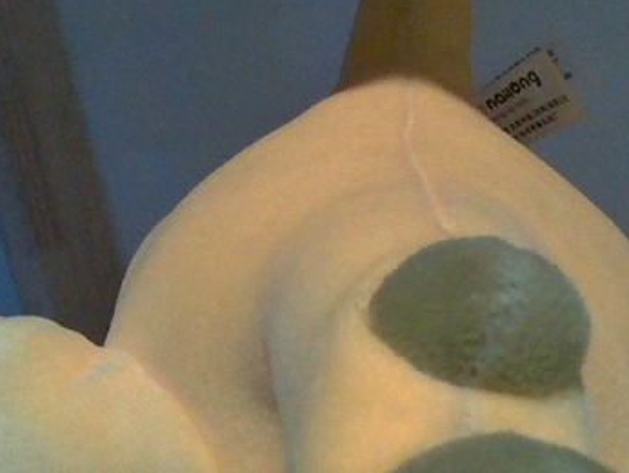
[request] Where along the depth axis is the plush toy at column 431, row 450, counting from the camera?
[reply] 6.2 centimetres
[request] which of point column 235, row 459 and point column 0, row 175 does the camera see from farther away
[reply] Point column 0, row 175
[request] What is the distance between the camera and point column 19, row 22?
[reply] 36.5 centimetres
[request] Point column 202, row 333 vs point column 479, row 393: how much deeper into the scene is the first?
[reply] 6.1 centimetres
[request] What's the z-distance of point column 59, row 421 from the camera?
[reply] 11.8 centimetres
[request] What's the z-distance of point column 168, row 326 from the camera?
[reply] 13.1 centimetres
